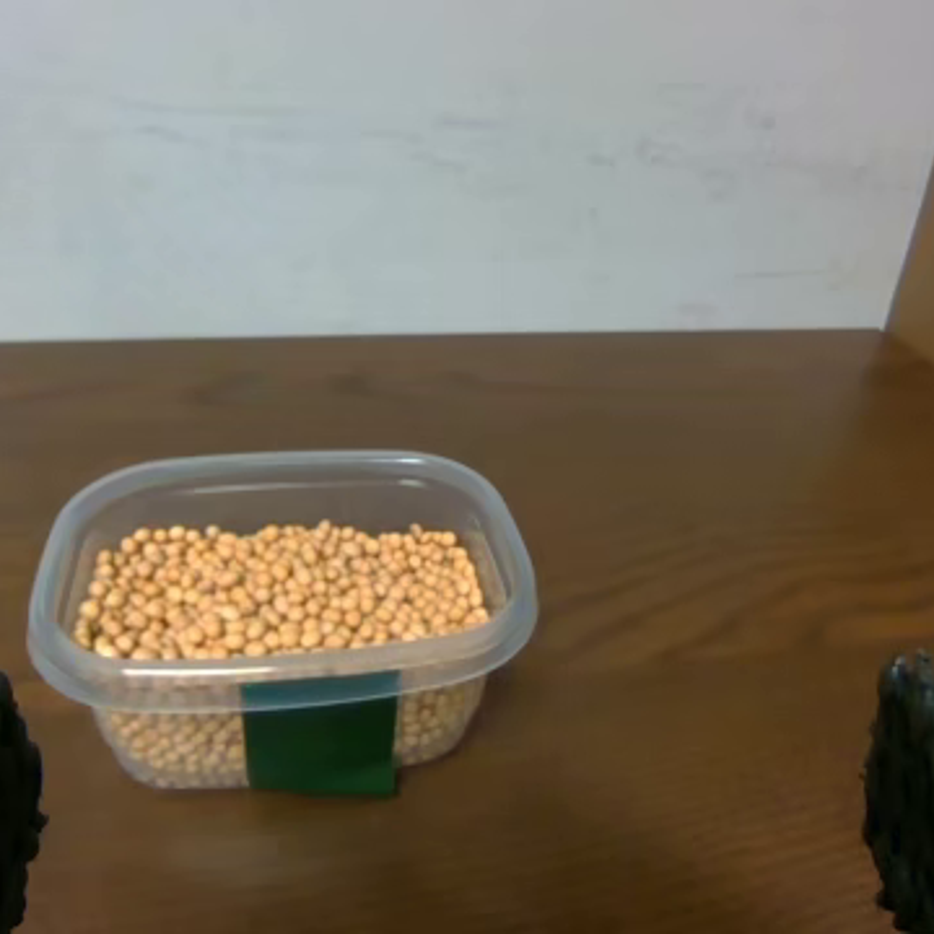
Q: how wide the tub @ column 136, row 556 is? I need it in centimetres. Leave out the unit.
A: 14.9
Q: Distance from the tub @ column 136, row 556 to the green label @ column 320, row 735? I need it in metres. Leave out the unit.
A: 0.093
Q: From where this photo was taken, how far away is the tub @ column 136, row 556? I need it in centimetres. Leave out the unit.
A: 29.3
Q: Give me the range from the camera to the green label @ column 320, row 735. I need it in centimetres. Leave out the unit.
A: 25.6
